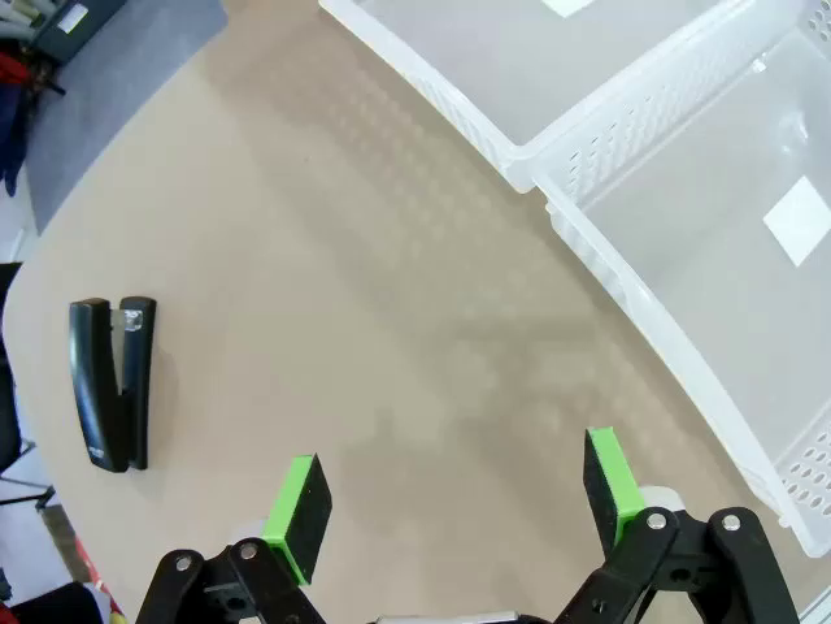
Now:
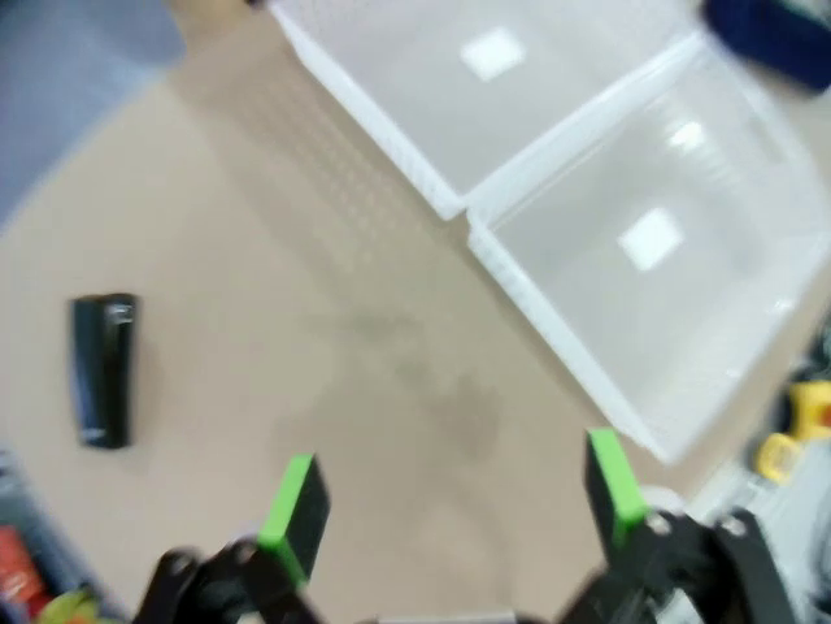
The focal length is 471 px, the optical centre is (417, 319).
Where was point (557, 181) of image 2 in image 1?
[673, 139]
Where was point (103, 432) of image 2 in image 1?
[106, 451]
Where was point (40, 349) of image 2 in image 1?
[68, 355]
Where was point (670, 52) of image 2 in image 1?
out of view
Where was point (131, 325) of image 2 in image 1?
[142, 333]
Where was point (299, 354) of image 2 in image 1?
[328, 374]
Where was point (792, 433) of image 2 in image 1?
out of view
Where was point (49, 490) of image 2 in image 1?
[74, 503]
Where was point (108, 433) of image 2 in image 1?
[112, 453]
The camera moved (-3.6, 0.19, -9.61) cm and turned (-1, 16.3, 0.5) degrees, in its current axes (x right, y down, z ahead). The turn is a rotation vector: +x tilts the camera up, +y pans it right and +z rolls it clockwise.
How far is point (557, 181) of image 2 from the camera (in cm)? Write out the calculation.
In image 1: (673, 139)
Lens distortion: too large to triangulate
Depth by eye ~ 35.6 cm
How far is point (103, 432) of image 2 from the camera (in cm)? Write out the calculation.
In image 1: (106, 451)
Lens distortion: too large to triangulate
Depth by eye ~ 28.2 cm
